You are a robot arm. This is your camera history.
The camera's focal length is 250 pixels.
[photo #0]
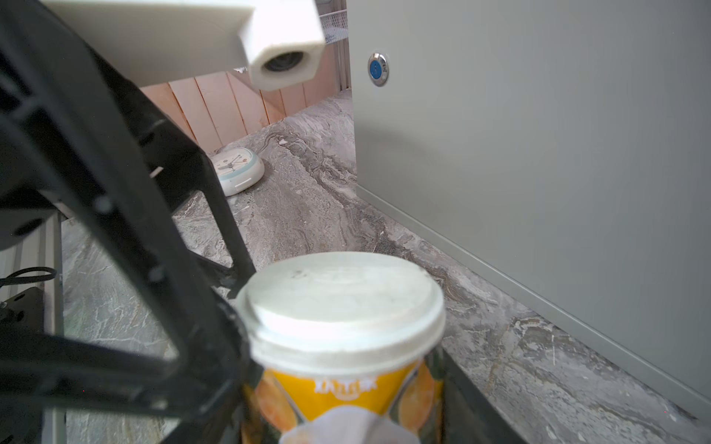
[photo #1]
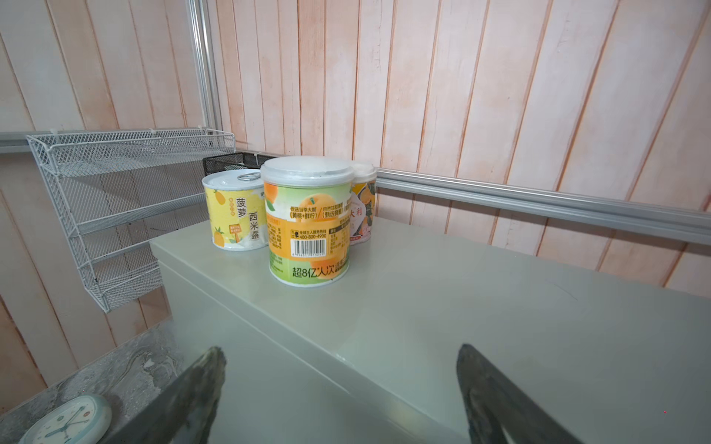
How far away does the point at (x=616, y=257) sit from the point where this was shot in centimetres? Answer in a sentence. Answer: The point at (x=616, y=257) has a depth from the camera of 35.4 cm.
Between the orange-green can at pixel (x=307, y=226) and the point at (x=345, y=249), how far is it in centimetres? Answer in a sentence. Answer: The point at (x=345, y=249) and the orange-green can at pixel (x=307, y=226) are 4.4 cm apart.
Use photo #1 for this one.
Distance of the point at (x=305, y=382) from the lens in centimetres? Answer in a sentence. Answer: Seen from the camera, the point at (x=305, y=382) lies at a depth of 17.2 cm.
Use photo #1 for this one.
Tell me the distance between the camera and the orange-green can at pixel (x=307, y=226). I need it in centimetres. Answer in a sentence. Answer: The distance from the camera to the orange-green can at pixel (x=307, y=226) is 18.5 cm.
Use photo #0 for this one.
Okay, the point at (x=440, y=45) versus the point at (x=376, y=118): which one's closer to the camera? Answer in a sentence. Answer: Between the point at (x=440, y=45) and the point at (x=376, y=118), the one more in the foreground is the point at (x=440, y=45).
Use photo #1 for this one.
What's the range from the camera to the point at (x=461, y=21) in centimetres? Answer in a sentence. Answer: Looking through the camera, the point at (x=461, y=21) is about 38.0 cm away.
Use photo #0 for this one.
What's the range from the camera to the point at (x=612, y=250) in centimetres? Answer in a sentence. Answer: The point at (x=612, y=250) has a depth from the camera of 16.8 cm.
